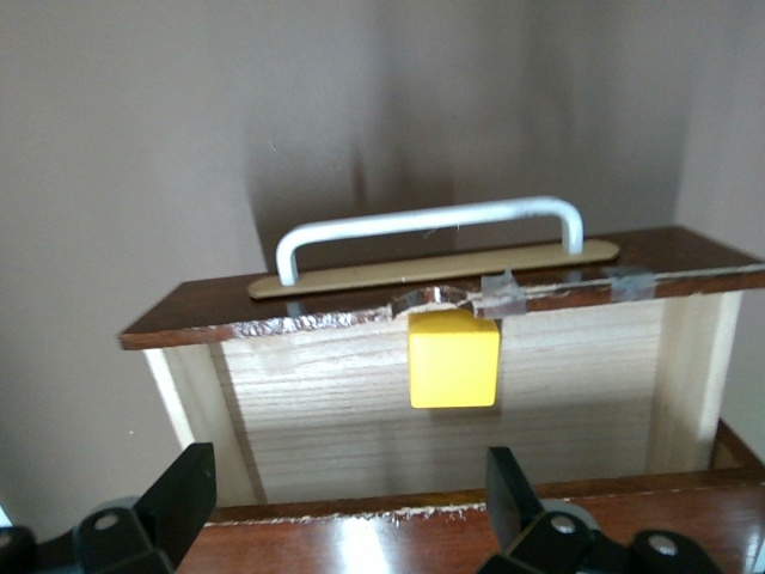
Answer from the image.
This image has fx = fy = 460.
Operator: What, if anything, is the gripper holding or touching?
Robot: Nothing appears to be held.
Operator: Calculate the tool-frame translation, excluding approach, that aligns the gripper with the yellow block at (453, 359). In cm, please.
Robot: right: 5.0 cm and up: 1.0 cm
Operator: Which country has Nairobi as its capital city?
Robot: Kenya
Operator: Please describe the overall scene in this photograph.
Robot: A wooden drawer with a dark brown front stands against plain grey walls, with a pale metal handle attached to its front. A yellow block is visible against the light wooden interior, and pieces of tape are stuck along the worn edge. Two black gripper fingers appear at the bottom of the view.
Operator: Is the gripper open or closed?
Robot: It is open.
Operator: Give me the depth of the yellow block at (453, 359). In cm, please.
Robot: 25.7 cm
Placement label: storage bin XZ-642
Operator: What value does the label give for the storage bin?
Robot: XZ-642
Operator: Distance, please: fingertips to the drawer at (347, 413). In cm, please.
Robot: 17.0 cm
